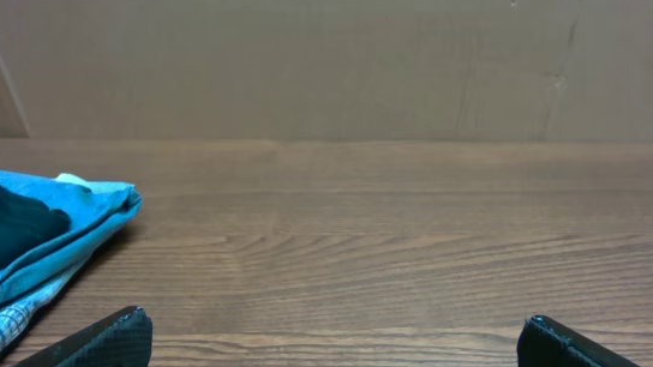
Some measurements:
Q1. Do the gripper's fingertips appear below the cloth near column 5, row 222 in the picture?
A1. yes

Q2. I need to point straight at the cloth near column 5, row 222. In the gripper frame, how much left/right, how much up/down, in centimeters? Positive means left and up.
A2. [25.0, -7.5]

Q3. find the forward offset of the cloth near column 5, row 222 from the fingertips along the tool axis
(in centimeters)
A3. 17.7

